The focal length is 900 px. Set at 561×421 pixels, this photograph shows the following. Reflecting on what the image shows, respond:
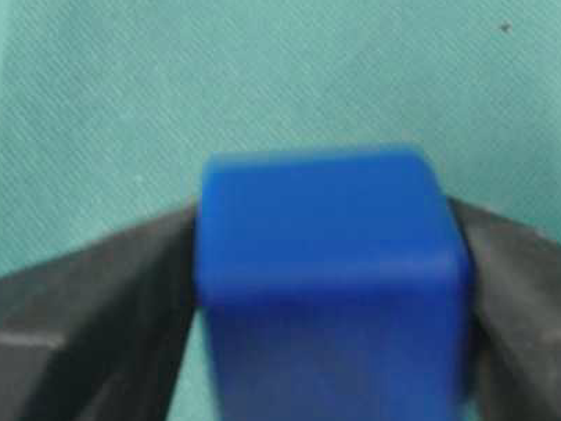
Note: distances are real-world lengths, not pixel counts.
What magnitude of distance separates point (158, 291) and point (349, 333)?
0.03 m

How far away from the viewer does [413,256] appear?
0.12 metres

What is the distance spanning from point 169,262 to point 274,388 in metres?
0.02

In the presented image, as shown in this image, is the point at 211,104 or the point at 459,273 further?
the point at 211,104

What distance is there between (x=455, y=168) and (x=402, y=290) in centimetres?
9.2

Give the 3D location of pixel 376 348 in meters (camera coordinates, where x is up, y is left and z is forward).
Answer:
(-0.019, -0.013, 0.126)

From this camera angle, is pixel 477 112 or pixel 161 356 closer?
pixel 161 356

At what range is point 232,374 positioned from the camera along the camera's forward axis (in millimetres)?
128

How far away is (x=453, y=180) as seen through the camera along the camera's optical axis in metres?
0.21

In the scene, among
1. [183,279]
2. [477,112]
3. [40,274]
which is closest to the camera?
[40,274]

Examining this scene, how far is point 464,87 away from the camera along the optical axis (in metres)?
0.21

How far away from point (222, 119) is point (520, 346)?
0.393ft

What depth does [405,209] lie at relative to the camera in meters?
0.13

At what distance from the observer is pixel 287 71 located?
21.7 cm

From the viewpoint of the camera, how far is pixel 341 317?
0.405ft

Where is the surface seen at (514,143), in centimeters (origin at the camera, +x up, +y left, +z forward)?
(1.6, -5.5, 20.8)

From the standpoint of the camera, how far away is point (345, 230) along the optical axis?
0.416 feet

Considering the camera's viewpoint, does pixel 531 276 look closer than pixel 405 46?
Yes

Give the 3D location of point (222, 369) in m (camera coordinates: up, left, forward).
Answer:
(-0.022, 0.008, 0.127)

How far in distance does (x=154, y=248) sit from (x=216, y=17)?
109 mm

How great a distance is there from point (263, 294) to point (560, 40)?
0.13 m

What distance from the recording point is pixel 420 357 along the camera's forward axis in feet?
0.42

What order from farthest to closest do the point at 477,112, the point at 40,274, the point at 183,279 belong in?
the point at 477,112 > the point at 183,279 > the point at 40,274
